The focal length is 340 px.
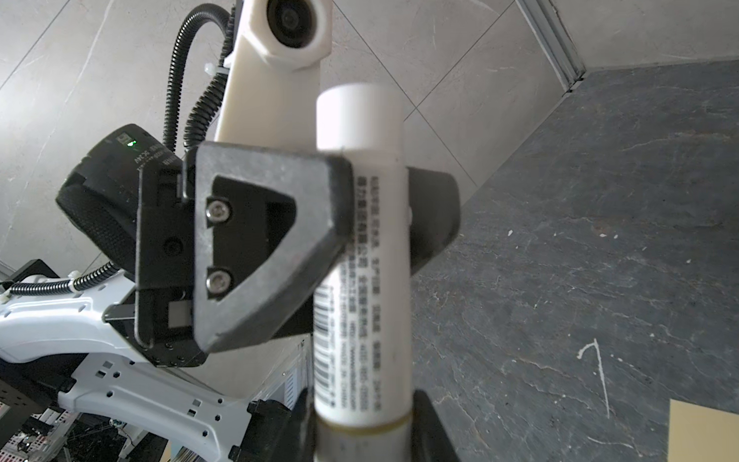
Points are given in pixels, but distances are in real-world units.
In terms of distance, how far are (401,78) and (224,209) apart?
604mm

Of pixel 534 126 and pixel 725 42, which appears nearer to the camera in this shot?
pixel 725 42

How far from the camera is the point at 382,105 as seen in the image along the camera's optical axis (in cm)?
8.1

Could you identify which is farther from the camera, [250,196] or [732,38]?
[732,38]

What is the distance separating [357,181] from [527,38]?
75.3cm

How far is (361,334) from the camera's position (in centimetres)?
7.6

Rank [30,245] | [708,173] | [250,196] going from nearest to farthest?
[250,196], [708,173], [30,245]

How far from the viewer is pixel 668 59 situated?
20.32 inches

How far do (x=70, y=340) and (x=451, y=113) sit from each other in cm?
65.7

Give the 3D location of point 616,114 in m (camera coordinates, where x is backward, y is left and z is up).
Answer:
(-0.508, -0.379, 0.169)

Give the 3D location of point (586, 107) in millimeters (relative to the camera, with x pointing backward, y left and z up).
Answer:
(-566, -373, 200)

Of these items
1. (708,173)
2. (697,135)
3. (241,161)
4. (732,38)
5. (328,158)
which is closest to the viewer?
(328,158)

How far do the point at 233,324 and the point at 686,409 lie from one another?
1.140ft

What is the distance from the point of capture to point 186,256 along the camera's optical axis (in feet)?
0.409

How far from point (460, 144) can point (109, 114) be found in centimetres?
65.4

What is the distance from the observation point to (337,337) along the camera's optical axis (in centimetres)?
7.8

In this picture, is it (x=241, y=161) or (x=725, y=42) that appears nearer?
(x=241, y=161)

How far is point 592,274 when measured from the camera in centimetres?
38.5

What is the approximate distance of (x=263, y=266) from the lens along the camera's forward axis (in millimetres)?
88

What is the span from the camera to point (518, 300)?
436 mm

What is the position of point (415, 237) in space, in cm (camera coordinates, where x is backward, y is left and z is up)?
(-8.7, -1.2, -0.1)

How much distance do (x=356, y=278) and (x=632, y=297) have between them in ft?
1.247

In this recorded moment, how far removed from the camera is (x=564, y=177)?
50.7 centimetres
